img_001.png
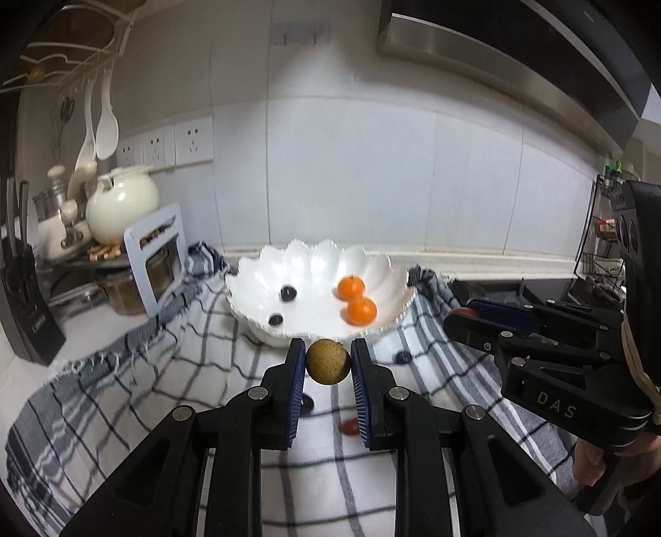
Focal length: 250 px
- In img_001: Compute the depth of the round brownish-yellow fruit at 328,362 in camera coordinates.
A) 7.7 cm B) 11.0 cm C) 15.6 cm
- B
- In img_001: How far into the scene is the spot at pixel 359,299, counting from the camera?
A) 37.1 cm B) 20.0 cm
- A
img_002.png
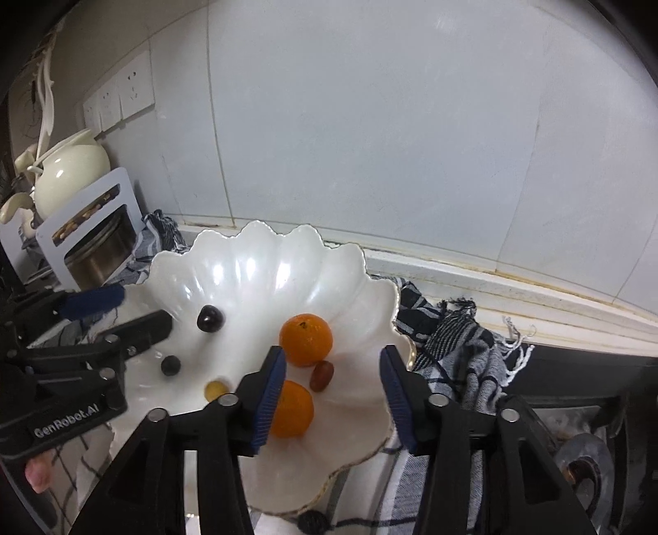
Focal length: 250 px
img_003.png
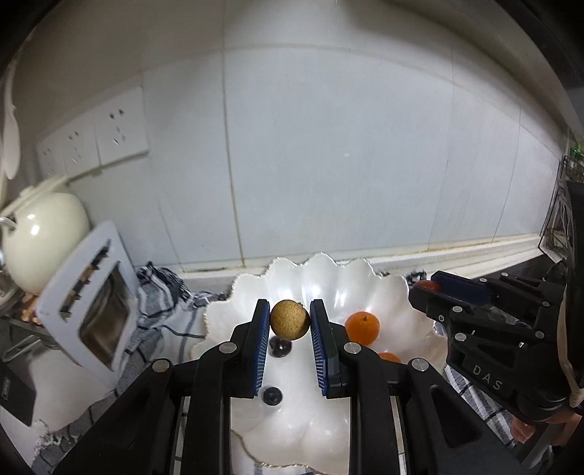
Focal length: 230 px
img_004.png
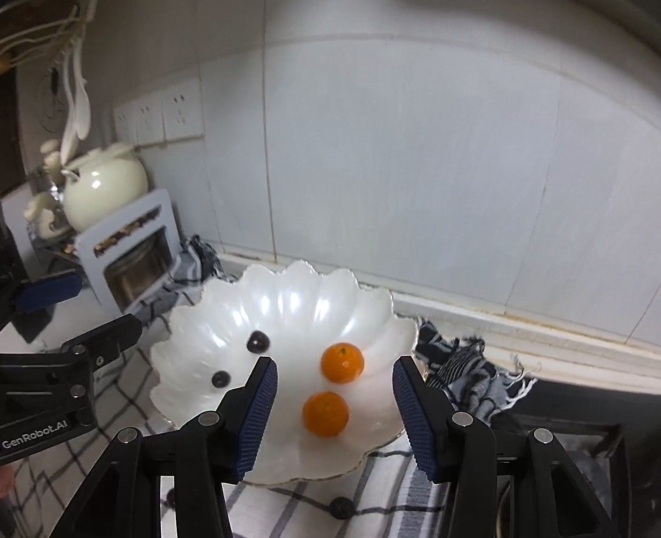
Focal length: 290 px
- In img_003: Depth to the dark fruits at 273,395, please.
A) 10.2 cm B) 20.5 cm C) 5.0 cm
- B
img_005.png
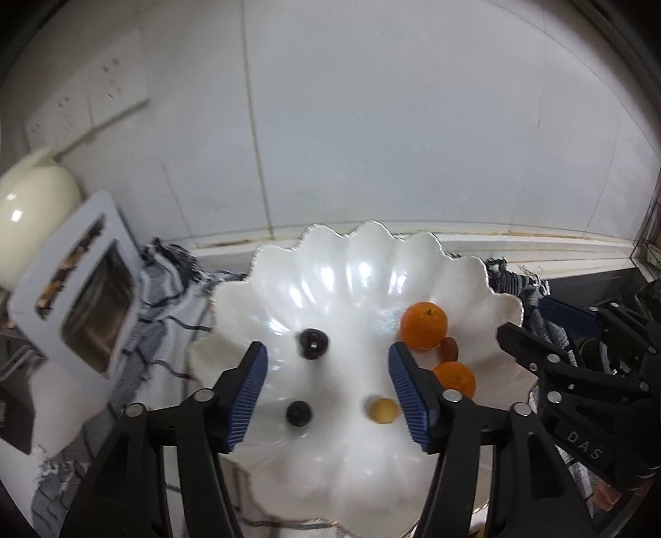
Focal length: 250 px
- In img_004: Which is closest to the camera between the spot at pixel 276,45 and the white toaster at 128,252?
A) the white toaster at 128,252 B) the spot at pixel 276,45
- B
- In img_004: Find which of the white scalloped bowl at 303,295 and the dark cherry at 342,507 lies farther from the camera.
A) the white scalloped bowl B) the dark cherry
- A
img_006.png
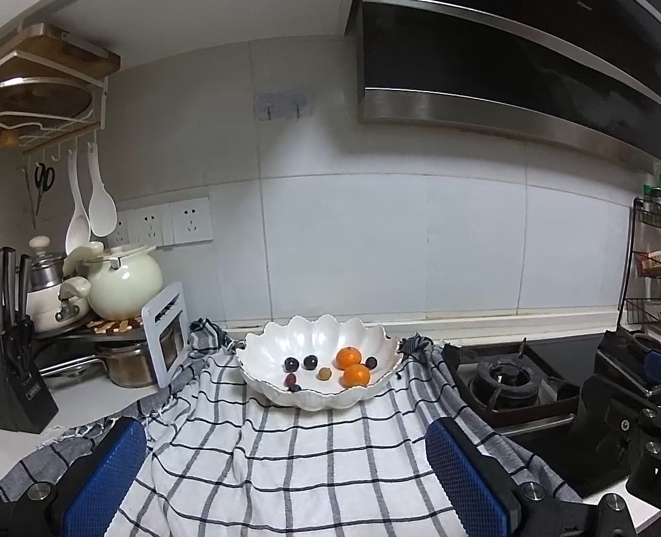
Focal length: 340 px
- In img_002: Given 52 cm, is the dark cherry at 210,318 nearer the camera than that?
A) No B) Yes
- B
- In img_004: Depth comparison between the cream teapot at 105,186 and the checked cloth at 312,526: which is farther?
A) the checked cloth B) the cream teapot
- B
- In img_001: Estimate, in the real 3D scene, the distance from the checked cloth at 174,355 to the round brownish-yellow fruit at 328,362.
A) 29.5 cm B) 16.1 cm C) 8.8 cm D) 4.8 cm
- A
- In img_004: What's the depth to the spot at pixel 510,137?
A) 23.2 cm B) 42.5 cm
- A
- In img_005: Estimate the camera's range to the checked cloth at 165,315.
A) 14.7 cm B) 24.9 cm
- B
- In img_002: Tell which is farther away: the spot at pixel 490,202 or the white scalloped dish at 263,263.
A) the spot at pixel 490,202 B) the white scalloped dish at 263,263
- B
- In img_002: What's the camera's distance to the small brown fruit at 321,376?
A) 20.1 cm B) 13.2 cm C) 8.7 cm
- A
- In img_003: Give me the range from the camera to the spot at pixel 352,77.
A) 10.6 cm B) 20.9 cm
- B
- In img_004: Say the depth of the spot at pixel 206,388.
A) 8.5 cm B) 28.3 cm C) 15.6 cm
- B
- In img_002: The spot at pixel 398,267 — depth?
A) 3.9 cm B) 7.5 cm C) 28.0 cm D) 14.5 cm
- C
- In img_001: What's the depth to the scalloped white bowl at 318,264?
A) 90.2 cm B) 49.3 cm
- B
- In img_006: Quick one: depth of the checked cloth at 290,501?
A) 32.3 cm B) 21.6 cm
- A
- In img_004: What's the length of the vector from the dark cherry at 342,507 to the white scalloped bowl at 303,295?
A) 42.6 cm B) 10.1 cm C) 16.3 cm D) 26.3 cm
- D
